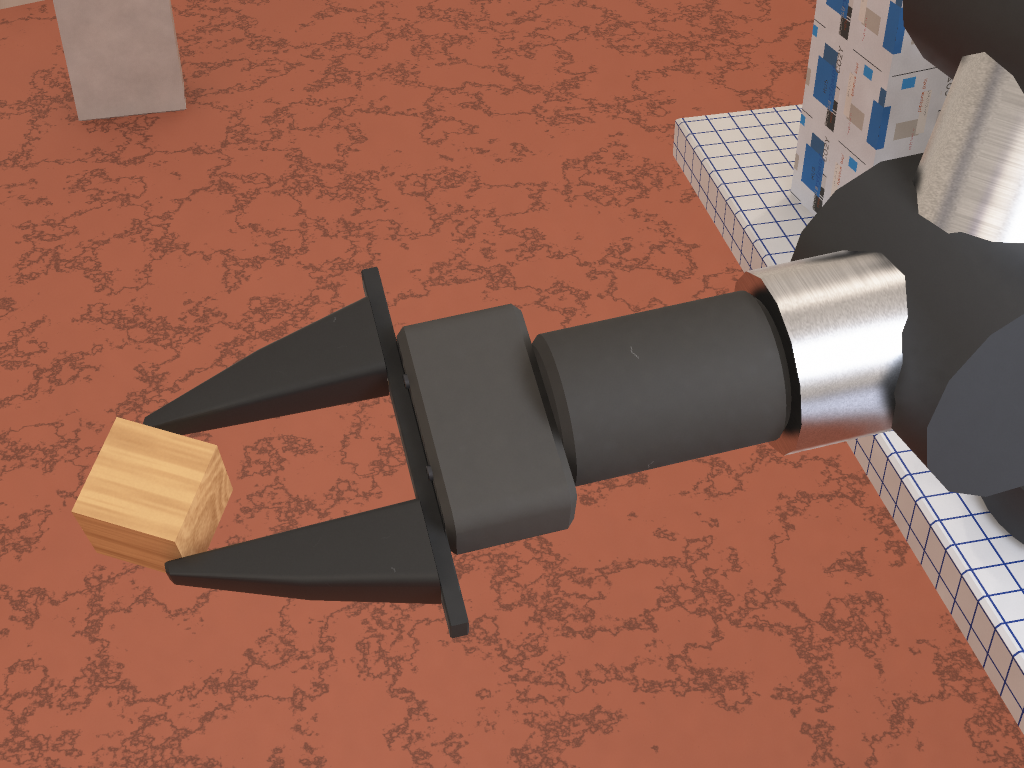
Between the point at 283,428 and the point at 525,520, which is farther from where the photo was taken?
the point at 283,428

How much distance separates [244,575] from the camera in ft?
1.467

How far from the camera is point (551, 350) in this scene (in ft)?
1.533

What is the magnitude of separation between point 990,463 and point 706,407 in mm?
100

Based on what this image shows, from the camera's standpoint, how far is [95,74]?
2.640 meters

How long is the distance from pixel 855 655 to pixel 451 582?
1344 mm

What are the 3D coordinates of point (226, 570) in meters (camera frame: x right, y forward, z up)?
(-0.088, 0.448, -0.058)

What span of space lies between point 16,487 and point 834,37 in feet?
4.739

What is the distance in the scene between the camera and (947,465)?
0.475 metres

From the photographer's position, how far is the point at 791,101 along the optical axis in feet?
8.998

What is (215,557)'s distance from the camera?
1.478ft

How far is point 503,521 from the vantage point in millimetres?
455

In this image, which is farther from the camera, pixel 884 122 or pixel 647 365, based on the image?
pixel 884 122

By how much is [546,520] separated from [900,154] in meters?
0.419

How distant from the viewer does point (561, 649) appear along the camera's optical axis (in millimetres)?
1707

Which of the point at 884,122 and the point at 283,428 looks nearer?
the point at 884,122

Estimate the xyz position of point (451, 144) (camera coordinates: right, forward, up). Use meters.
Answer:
(-0.109, 2.622, 0.433)
